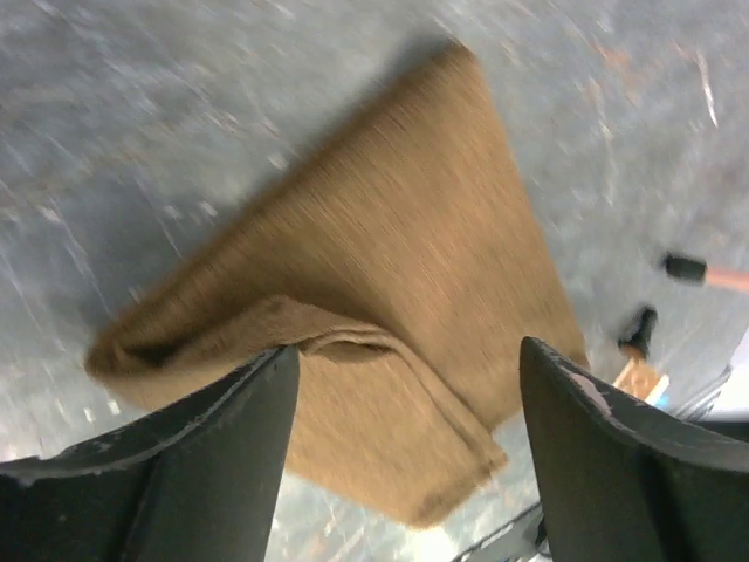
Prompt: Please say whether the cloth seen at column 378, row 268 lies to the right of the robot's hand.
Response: no

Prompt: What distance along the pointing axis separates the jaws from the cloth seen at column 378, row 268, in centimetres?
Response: about 5.1 cm

